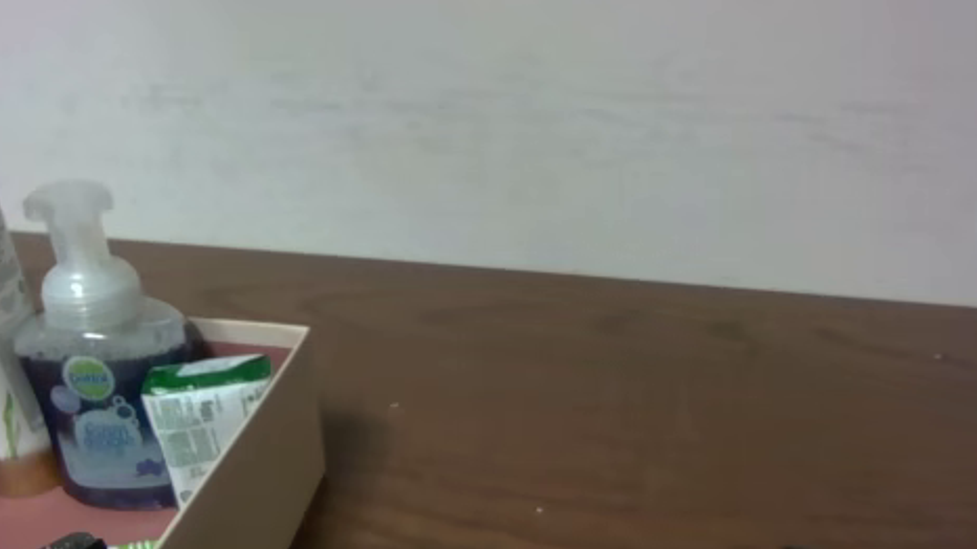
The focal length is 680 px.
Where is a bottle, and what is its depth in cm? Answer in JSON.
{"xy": [105, 332], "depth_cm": 30.3}
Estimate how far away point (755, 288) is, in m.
0.574
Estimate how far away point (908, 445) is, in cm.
39.2
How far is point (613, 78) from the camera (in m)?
0.518
